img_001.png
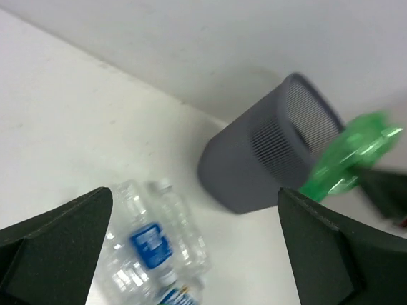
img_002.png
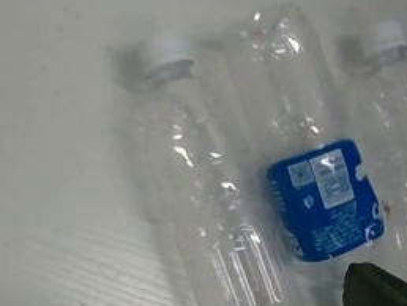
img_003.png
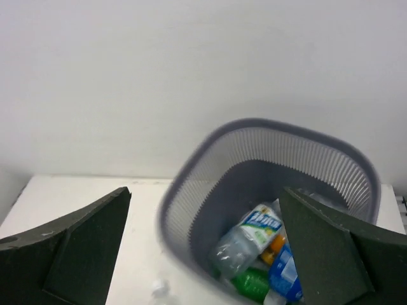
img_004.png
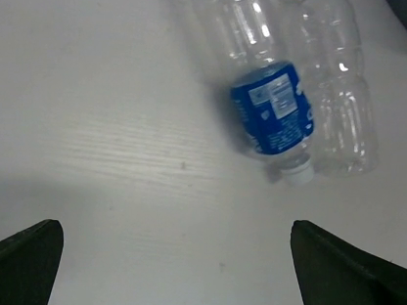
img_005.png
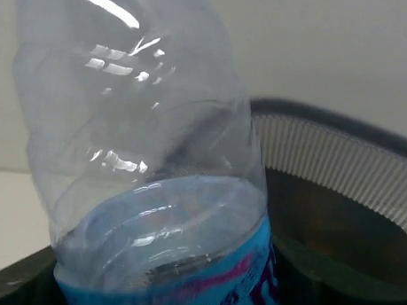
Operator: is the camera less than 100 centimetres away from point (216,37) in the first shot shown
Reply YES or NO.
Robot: YES
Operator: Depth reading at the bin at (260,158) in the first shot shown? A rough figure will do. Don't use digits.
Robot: fifty-eight centimetres
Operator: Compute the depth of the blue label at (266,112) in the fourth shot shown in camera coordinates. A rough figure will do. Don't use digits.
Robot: thirty-three centimetres
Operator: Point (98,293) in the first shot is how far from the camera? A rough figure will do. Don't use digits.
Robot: forty-five centimetres
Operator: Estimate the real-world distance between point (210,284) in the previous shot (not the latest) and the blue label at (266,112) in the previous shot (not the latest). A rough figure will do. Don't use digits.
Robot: seventeen centimetres
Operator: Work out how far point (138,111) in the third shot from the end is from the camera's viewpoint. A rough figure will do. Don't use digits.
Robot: fifty-three centimetres
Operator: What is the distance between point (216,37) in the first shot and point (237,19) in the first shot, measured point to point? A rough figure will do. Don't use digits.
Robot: six centimetres
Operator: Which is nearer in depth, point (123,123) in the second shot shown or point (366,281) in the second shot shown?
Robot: point (366,281) in the second shot shown
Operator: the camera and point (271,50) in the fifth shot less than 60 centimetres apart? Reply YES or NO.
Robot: YES
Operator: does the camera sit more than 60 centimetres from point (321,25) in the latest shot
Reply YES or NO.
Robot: NO
